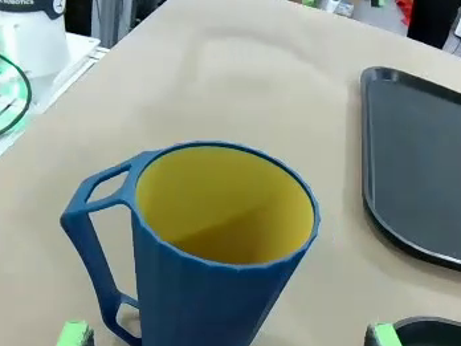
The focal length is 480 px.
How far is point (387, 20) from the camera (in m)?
3.59
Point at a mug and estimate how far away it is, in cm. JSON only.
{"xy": [224, 220], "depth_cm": 24.4}
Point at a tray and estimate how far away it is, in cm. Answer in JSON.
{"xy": [460, 184], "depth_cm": 45.1}
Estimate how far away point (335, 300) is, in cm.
31.8
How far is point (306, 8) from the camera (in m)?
0.77
